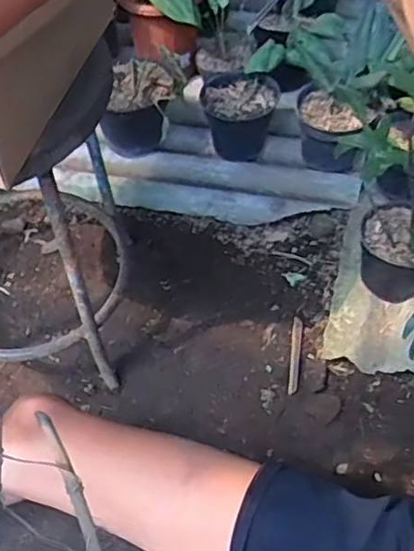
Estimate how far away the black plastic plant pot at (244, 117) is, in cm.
104.0
